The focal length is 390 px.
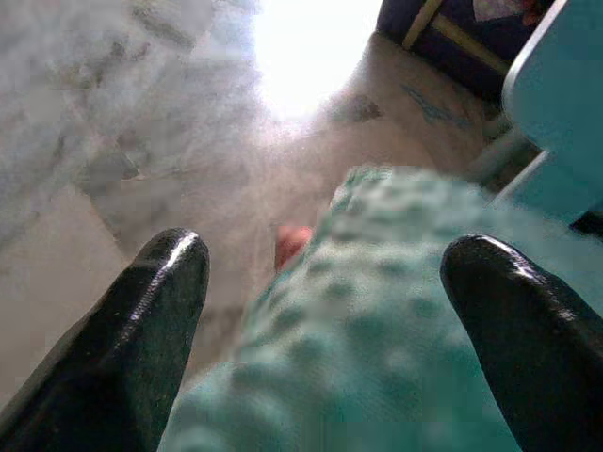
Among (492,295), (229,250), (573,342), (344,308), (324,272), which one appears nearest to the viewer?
(573,342)

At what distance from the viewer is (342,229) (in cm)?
18.5

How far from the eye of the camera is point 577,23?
0.706ft

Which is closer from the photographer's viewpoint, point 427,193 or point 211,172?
point 427,193

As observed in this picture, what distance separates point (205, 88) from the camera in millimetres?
948

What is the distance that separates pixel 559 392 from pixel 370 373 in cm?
5.4

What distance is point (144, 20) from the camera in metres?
1.021

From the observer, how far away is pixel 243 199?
774 mm

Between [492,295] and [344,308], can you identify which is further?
[344,308]

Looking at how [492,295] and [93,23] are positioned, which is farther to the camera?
[93,23]

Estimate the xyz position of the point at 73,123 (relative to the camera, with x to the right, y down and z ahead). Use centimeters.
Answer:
(-43.8, -18.9, 71.9)

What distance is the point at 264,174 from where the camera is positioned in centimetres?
84.2

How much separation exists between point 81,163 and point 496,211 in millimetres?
696

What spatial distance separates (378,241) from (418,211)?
3.4cm

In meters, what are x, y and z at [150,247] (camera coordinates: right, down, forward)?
(-0.036, 0.005, 0.089)

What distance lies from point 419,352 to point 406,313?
0.57 inches

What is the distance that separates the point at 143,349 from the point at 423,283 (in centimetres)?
9.8

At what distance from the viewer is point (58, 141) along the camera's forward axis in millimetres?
683

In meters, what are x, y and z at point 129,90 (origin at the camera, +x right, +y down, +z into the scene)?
(-0.386, -0.291, 0.834)

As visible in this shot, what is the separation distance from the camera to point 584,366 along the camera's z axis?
6.2 centimetres

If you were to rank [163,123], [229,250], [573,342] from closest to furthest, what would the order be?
1. [573,342]
2. [229,250]
3. [163,123]

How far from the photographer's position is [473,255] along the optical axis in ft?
0.306

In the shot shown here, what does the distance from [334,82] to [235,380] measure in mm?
1242
